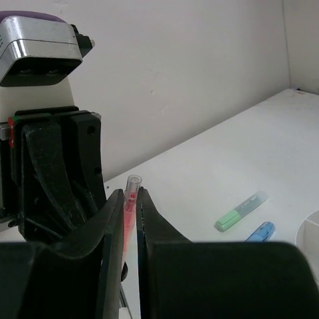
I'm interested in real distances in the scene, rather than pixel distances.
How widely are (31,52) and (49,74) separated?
0.028 meters

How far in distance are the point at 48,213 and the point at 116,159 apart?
568 millimetres

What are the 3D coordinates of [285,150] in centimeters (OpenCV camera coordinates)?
(29.0, -2.1, 62.4)

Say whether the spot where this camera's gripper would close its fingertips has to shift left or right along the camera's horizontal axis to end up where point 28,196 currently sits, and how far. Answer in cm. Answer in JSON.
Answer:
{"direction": "left", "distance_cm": 7.7}

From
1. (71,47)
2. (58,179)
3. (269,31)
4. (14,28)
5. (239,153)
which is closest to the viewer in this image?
(14,28)

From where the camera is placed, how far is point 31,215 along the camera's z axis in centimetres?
18.7

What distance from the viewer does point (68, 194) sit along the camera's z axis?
0.175 meters

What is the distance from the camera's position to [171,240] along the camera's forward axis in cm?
7.6

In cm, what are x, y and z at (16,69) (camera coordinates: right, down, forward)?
(-7.8, -4.9, 13.8)

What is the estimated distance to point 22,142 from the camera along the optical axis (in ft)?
0.524

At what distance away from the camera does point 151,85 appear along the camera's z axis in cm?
70.9

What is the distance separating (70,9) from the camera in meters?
0.563

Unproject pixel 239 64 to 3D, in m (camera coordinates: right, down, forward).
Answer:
(0.235, -0.282, 0.791)

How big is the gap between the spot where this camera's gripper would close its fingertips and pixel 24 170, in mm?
79

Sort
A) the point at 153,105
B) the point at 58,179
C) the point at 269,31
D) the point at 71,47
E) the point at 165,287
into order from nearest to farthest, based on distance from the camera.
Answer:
the point at 165,287, the point at 71,47, the point at 58,179, the point at 153,105, the point at 269,31

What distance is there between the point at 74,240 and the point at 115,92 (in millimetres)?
639

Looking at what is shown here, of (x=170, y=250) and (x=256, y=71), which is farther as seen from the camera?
(x=256, y=71)

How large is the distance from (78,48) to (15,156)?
8.1 centimetres

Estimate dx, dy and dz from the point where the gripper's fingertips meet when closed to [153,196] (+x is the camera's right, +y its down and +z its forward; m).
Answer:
(0.001, 0.069, 0.480)

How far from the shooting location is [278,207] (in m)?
0.500

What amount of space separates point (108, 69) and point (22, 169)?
1.744ft

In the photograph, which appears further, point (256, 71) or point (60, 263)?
point (256, 71)

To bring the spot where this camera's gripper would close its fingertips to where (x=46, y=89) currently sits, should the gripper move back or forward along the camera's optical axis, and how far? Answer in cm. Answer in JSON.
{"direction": "forward", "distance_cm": 2.7}

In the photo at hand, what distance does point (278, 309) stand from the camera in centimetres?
2.9

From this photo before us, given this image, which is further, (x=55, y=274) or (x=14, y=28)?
(x=14, y=28)

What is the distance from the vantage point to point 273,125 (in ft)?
2.368

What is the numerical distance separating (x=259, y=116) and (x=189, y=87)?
0.712 feet
